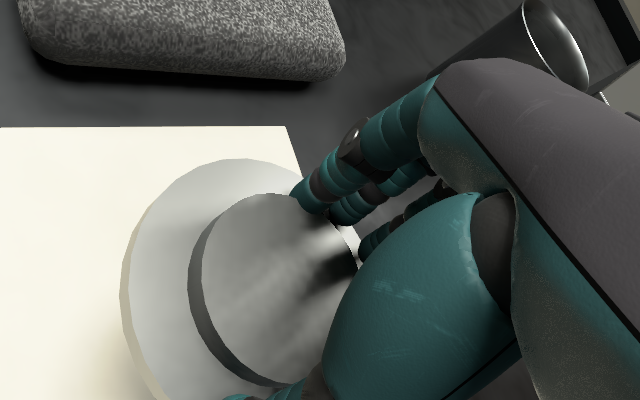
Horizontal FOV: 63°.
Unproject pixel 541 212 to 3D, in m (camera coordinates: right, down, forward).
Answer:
(0.030, 0.002, 0.072)

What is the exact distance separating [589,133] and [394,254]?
1.37 inches

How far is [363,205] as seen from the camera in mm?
198

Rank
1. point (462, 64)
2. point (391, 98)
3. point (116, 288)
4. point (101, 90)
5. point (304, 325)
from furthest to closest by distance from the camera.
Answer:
1. point (391, 98)
2. point (101, 90)
3. point (116, 288)
4. point (304, 325)
5. point (462, 64)

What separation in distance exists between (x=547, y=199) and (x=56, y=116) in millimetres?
265

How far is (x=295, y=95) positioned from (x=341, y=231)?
202 millimetres

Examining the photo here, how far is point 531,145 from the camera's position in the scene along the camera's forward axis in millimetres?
83

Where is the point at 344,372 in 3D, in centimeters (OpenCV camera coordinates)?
(0.4, 3.1, 9.4)

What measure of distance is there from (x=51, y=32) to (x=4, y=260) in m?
0.11

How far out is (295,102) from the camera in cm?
38.8

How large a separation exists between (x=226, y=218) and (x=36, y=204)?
131 mm

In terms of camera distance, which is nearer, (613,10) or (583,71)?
(583,71)

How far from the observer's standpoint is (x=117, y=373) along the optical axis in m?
0.24

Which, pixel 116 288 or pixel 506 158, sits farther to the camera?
pixel 116 288

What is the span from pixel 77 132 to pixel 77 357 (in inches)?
4.48

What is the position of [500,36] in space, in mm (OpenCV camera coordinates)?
(153, -138, 445)

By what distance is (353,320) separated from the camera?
0.302 ft

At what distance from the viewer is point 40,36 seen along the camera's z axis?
0.847 feet

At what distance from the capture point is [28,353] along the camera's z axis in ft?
0.73

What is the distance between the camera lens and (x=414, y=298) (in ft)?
0.27

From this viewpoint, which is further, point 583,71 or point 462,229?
point 583,71

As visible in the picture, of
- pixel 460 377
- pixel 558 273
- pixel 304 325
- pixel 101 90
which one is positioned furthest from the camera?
pixel 101 90

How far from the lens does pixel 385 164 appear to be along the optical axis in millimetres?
157
